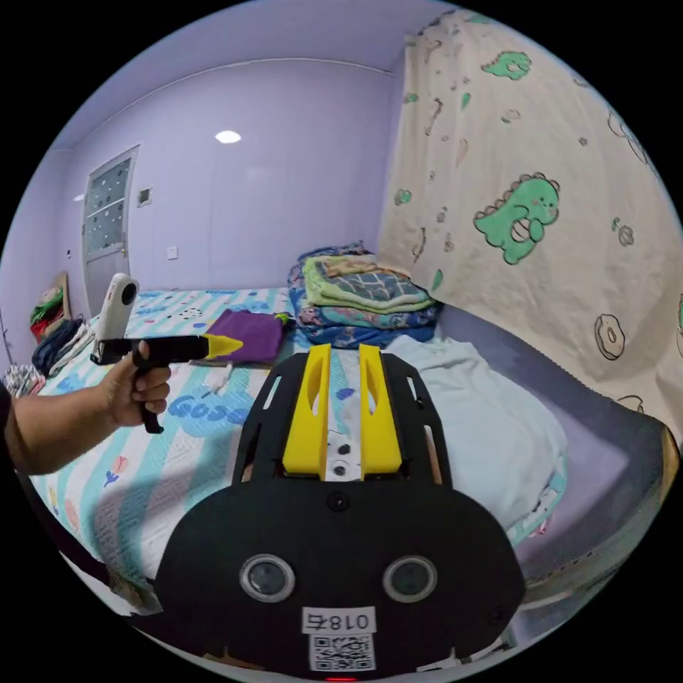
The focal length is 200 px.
Tell me how far into the scene the point at (375, 491) sits, measured from the camera.
1. 5 cm
2. 10 cm
=> 1. 5 cm
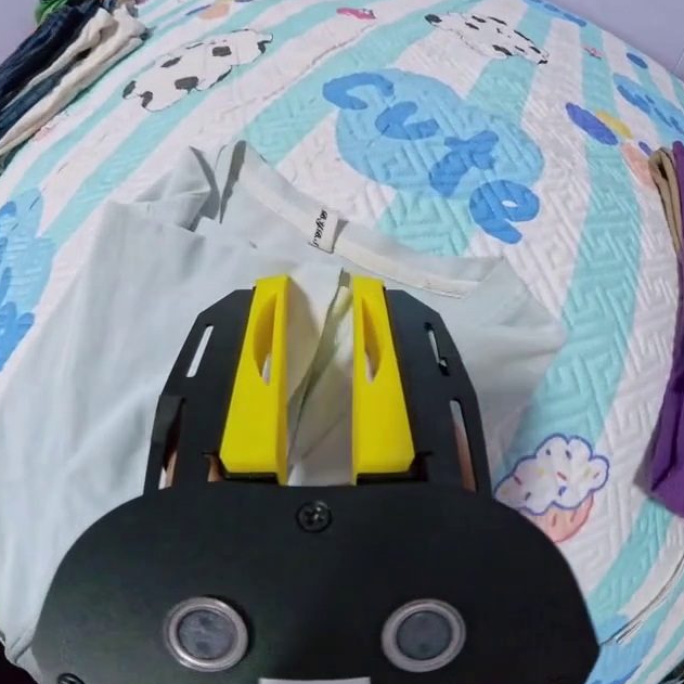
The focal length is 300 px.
Tell me how far into the scene the point at (245, 218) sits, measured from the camera.
1. 10 cm
2. 19 cm
3. 36 cm
=> 2. 19 cm
